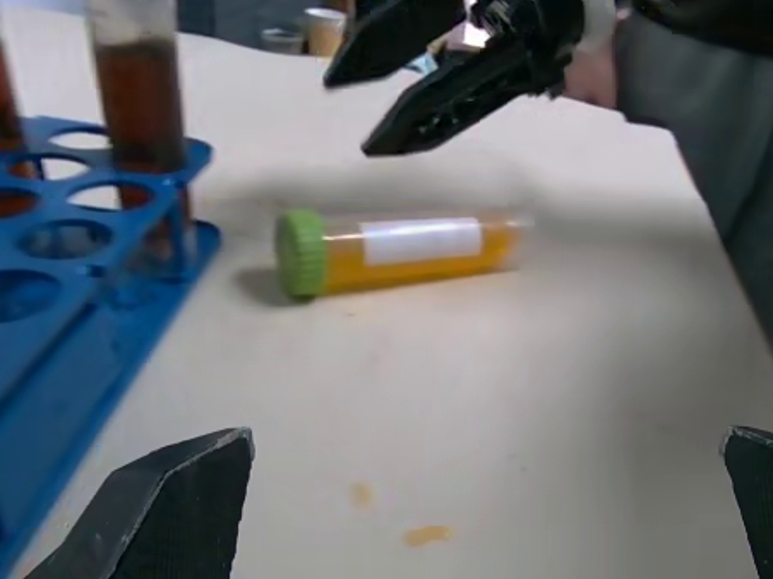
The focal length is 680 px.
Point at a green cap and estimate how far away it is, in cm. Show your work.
Position in the image: (300, 228)
Edge pixels: (301, 209), (301, 298)
Span in the image = 298 - 209 = 89 px
True span: about 3.5 cm
Distance from the camera = focal length * true span / span in the image = 680 * 3.5 / 89 = 26.7 cm
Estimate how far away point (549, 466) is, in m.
0.216
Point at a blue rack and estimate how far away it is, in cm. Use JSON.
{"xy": [11, 348], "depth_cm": 16.1}
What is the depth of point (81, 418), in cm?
19.4
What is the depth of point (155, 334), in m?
0.242
